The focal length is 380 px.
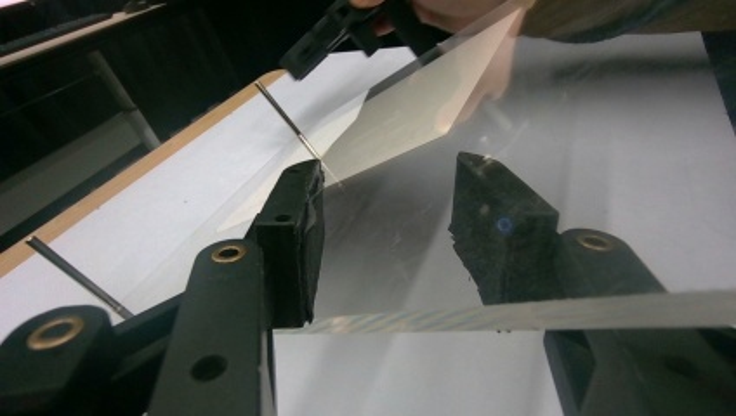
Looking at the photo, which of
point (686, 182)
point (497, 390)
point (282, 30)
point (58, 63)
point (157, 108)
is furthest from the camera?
point (157, 108)

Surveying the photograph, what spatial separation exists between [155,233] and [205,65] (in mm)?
2407

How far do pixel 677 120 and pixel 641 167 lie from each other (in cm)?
6.9

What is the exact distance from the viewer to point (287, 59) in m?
0.340

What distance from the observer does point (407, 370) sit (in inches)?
6.87

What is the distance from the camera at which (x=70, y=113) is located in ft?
5.321

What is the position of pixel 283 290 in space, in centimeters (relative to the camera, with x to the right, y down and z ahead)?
(-2.0, 1.9, 8.7)

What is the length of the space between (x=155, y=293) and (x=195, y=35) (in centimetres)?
246.8

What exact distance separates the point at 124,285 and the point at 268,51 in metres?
1.177

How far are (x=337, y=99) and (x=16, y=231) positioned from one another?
5.790 ft

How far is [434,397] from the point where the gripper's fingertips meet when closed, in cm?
10.5

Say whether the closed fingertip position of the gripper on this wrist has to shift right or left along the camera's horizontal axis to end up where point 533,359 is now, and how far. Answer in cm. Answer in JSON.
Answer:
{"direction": "right", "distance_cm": 6.8}

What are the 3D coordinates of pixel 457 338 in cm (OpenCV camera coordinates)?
(4.3, 6.3, 18.0)

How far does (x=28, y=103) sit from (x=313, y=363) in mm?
1937

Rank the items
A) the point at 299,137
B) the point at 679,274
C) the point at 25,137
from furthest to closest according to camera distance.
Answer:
the point at 25,137 → the point at 299,137 → the point at 679,274

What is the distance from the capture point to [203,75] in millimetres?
2371

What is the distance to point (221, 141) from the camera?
17.44 inches

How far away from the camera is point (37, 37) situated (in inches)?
48.88

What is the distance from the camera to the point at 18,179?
1.427m

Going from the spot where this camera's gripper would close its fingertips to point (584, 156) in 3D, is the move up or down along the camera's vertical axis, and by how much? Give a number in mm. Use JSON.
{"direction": "up", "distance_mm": 32}

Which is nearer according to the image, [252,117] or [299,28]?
[252,117]

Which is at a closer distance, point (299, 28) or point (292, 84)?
point (292, 84)

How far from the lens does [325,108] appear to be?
17.64 inches

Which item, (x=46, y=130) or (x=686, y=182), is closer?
(x=686, y=182)

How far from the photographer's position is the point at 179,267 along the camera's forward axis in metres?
0.272

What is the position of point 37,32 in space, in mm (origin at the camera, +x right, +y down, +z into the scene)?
(-1225, -653, 1387)

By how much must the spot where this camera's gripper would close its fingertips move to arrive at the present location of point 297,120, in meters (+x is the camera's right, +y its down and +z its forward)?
(-0.087, -0.098, 0.330)
